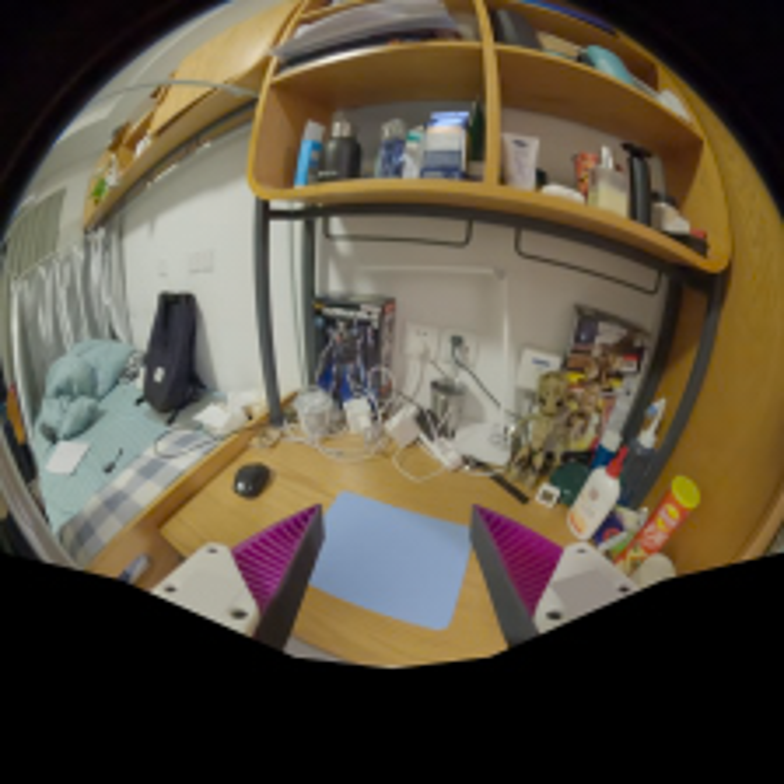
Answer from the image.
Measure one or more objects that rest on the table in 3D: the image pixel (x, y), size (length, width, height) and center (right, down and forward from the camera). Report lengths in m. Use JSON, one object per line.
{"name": "black computer mouse", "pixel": [253, 477], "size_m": [0.078, 0.057, 0.033], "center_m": [-0.283, 0.181, 0.558]}

